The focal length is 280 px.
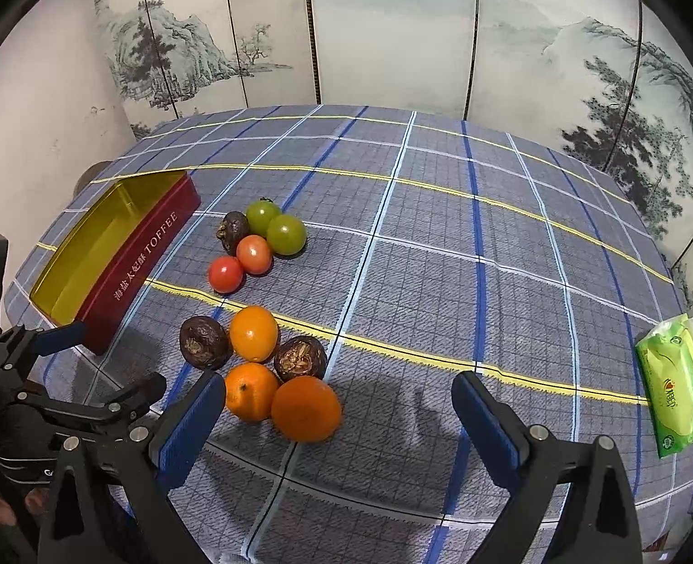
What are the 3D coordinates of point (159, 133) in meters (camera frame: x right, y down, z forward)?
(-0.531, -0.436, 0.585)

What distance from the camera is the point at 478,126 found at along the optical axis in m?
0.473

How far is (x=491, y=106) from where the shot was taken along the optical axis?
65.3 centimetres

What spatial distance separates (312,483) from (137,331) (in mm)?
203

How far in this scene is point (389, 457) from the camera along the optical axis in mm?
147

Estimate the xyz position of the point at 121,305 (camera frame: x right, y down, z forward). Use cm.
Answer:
(-22.4, 2.1, 21.2)

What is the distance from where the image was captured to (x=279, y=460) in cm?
14.6

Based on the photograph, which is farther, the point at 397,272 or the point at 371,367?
the point at 397,272

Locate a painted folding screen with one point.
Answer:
(386,44)

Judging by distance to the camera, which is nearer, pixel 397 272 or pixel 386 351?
pixel 386 351

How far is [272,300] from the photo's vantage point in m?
0.220

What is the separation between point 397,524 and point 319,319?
0.156 m

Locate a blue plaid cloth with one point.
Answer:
(432,258)

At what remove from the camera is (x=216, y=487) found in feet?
0.428

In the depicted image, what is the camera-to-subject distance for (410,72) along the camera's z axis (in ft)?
2.192

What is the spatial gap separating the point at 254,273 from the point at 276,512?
0.186m

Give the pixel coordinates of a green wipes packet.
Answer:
(673,386)

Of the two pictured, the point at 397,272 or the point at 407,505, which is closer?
the point at 407,505

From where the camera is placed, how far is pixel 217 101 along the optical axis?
42.04 inches

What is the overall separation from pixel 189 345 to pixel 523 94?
0.960 meters
